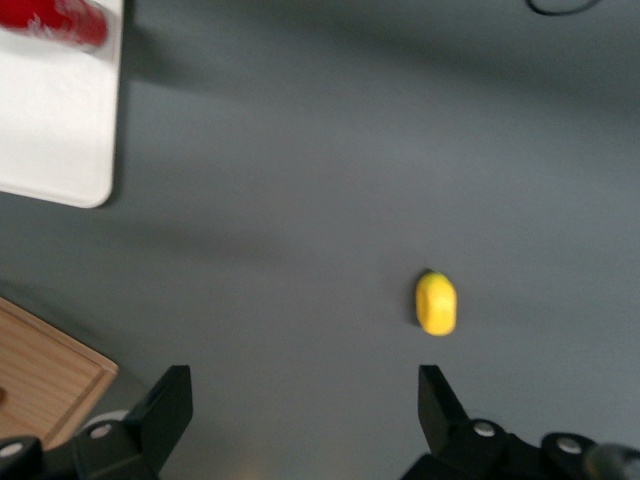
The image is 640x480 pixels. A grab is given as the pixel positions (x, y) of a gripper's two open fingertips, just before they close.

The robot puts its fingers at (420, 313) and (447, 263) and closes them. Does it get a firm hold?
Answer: No

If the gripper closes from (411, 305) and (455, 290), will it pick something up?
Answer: Yes

